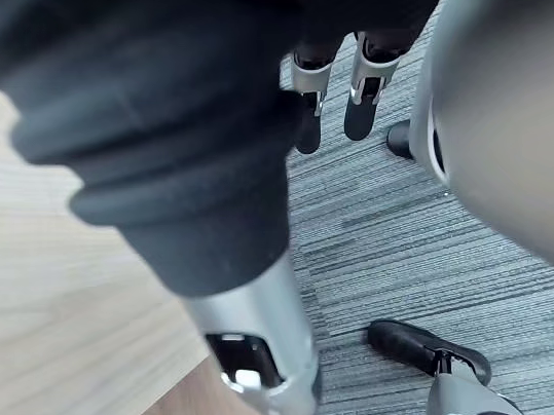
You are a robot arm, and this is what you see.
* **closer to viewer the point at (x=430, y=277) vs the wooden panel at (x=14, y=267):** The wooden panel at (x=14, y=267).
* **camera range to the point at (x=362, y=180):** 60.1 cm.
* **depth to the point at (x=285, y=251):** 6.4 cm.
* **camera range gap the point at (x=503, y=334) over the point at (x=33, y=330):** 33.9 cm.
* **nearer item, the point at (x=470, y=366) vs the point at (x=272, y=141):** The point at (x=272, y=141).
